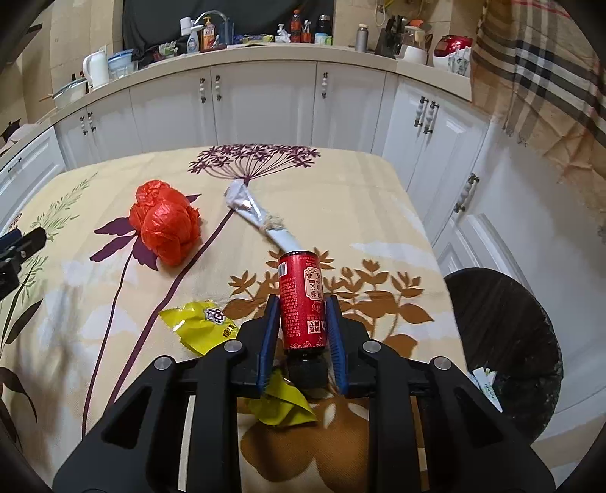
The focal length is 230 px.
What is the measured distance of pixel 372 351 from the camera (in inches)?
2.94

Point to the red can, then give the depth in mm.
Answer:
[300,303], 110 mm

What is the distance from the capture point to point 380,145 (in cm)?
100.6

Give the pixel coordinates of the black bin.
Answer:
(503, 334)

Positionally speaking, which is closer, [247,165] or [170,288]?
[170,288]

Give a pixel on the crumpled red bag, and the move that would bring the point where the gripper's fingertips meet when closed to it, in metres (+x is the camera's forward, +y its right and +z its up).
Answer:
(164,222), offset (0.010, -0.097, 0.052)

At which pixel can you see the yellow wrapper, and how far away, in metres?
[200,325], 0.104 metres

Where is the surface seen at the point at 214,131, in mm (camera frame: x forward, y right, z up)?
(917, -408, 512)

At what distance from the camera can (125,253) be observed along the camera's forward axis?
16.4cm

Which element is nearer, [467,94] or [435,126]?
[467,94]

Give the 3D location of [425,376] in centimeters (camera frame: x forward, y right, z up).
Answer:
(6.6, 4.3, -4.7)

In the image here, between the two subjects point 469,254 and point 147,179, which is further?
point 469,254

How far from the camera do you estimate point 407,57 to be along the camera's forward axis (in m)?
0.772

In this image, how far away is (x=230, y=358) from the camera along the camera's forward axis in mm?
71

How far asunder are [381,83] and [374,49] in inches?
21.69

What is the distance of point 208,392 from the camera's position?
5.5 centimetres

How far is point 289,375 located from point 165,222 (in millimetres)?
124

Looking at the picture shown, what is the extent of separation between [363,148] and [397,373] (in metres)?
1.116

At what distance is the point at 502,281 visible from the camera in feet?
0.842

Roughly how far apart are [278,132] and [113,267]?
96.0cm

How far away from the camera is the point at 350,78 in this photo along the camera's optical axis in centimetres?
77.3

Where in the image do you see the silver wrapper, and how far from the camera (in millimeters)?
(253, 211), 191 millimeters
